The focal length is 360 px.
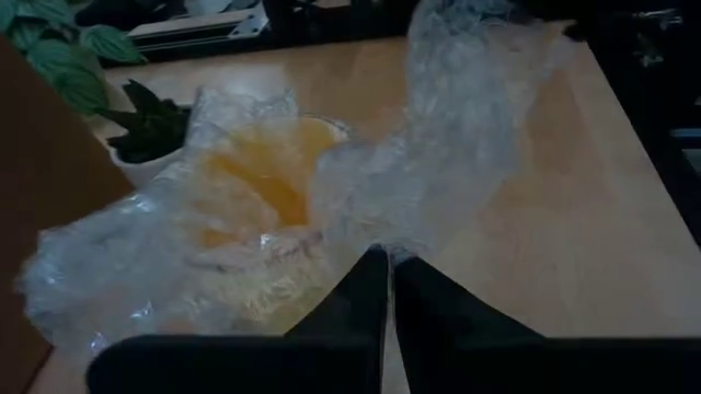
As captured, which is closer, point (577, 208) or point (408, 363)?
point (408, 363)

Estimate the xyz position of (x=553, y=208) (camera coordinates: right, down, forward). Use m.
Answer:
(0.134, 0.006, 0.235)

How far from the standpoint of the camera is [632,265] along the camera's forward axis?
200 mm

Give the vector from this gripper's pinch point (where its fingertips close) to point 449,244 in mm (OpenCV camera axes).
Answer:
(53, 10, 121)

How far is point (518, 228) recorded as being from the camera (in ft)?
0.753

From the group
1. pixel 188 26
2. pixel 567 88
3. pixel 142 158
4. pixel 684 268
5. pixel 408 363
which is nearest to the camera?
pixel 408 363

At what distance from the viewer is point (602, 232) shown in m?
0.217

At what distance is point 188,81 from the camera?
1.566 feet

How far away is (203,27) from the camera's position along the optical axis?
0.551m

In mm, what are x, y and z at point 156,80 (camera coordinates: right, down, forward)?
(-280, -170, 499)

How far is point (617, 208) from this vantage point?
226 mm

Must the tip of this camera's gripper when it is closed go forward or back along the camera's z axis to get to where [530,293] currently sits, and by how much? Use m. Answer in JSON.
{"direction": "forward", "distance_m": 0.090}

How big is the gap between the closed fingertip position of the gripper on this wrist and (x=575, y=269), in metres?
0.153

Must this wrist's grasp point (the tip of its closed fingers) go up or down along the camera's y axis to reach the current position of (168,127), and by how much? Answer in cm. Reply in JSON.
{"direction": "up", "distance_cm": 6.7}

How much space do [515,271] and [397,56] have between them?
30.1 cm

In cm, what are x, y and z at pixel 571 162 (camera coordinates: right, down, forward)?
(16.0, -2.8, 25.9)

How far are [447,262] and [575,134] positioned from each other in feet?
0.518

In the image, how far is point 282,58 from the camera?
47.2 cm

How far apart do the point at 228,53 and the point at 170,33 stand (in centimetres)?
14.3

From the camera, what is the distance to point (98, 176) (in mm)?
278

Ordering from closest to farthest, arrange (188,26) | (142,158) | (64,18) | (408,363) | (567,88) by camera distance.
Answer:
1. (408,363)
2. (142,158)
3. (567,88)
4. (64,18)
5. (188,26)

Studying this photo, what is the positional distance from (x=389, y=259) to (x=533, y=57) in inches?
14.14

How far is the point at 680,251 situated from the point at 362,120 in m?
0.252

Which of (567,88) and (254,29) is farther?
(254,29)

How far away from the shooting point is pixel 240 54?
508mm

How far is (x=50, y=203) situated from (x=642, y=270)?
37.1cm
